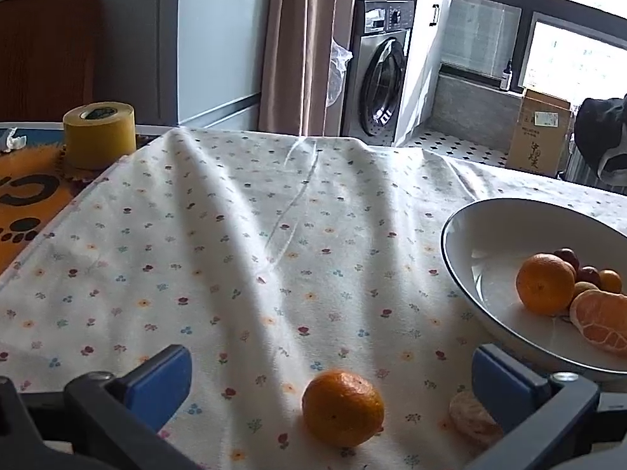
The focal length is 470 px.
- A bar sliding in from the left side of the image would reach which one last, the whole mandarin orange at [344, 408] or the yellow tape roll?
A: the yellow tape roll B: the whole mandarin orange
- B
- If something is placed just right of the yellow tape roll in the picture, is it on the side of the yellow tape roll that faces the whole mandarin orange at [344, 408]?
A: no B: yes
- B
- Scanning the photo bottom row first and moving up, which gets encountered later, the whole mandarin orange at [344, 408] or the yellow tape roll?
A: the yellow tape roll B: the whole mandarin orange
- A
